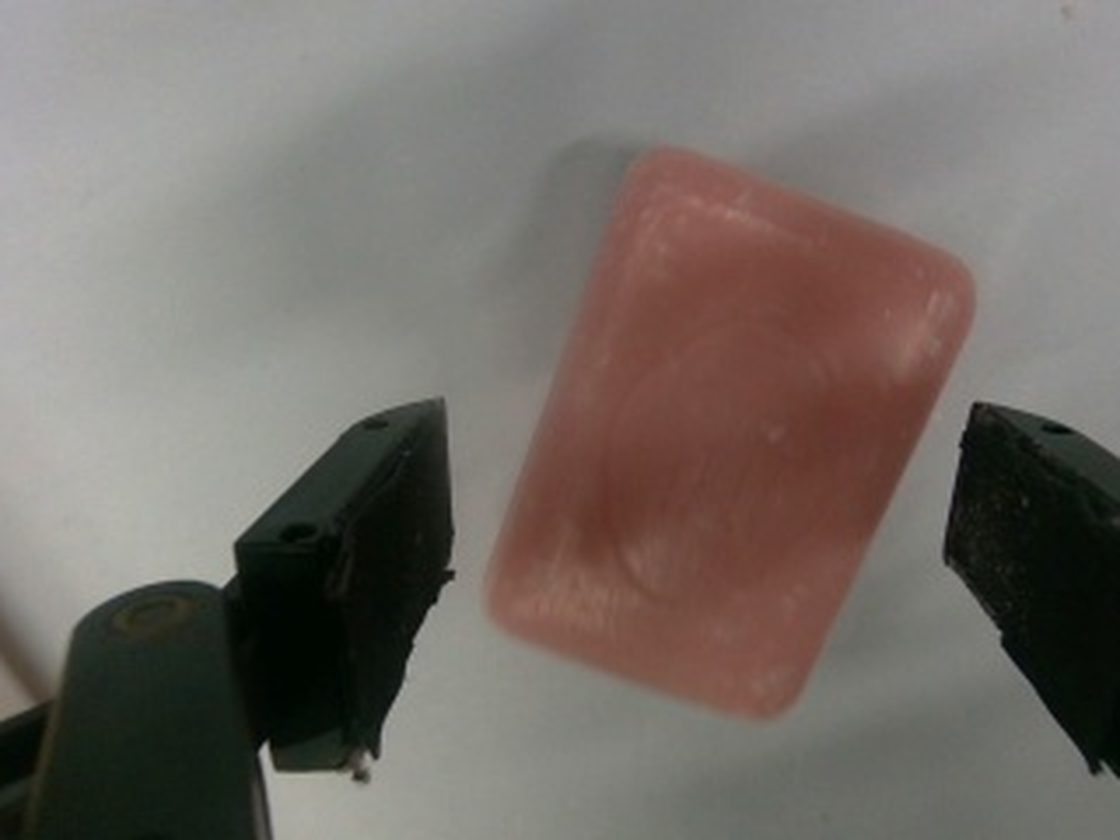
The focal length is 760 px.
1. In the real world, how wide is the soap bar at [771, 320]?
Approximately 5.1 cm.
